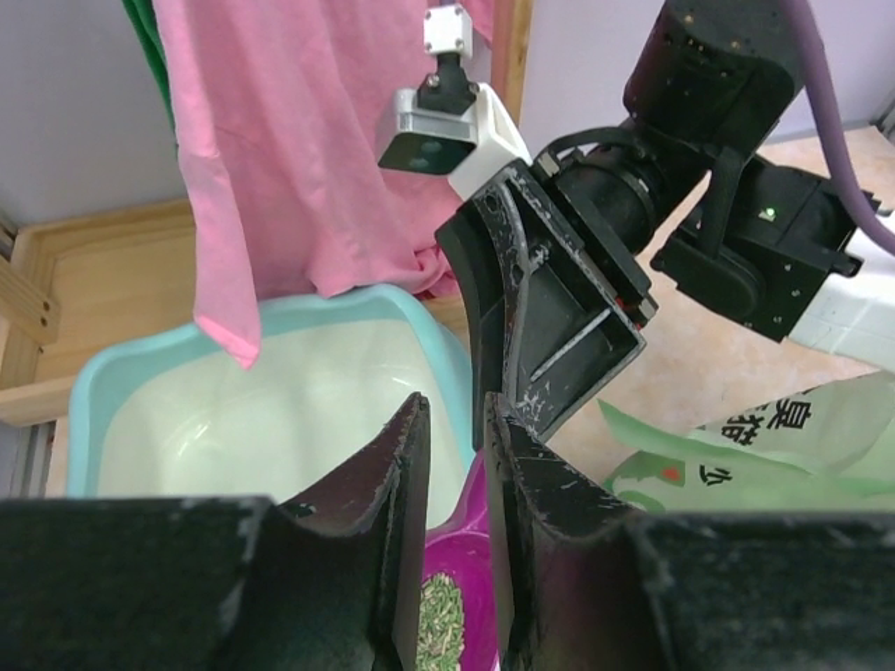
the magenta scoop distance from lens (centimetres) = 23.0
